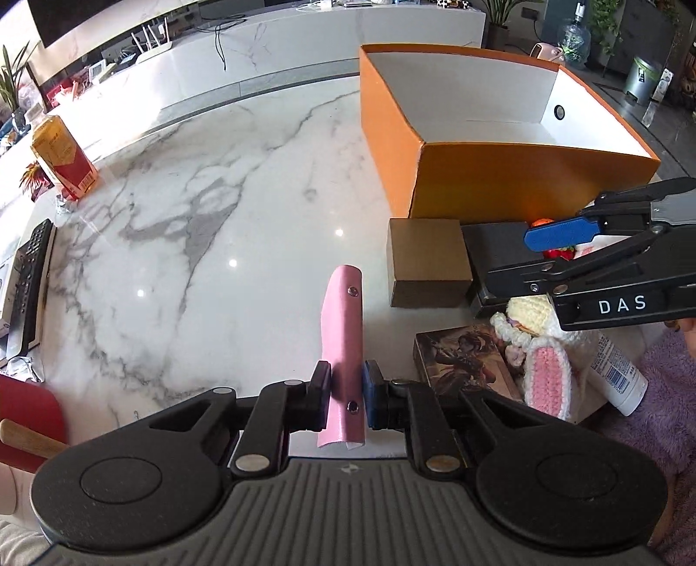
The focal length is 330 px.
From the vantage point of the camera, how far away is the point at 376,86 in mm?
250

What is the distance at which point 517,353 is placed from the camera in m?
0.19

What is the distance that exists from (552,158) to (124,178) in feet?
1.71

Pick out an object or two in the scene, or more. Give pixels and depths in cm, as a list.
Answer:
- empty orange box (500, 173): 21.2 cm
- flat pink case (343, 343): 14.1 cm

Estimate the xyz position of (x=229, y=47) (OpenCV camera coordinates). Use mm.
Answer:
(-561, -1142, 1135)

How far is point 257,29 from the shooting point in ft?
3.63

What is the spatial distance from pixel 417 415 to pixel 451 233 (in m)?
0.19

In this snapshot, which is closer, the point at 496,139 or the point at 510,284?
the point at 510,284

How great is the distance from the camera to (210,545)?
3.6 centimetres

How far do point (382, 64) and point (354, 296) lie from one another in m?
0.29

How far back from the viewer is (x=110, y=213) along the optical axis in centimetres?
33.9

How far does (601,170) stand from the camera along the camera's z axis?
206 mm

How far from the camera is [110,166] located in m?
0.40

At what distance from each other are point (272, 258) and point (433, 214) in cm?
14.5

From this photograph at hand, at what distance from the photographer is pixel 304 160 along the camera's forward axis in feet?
1.16

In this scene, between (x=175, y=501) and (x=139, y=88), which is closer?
(x=175, y=501)

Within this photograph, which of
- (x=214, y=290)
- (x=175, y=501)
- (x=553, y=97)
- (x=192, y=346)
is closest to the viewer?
(x=175, y=501)

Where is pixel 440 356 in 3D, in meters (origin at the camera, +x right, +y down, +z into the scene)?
(0.061, 0.044, 0.208)
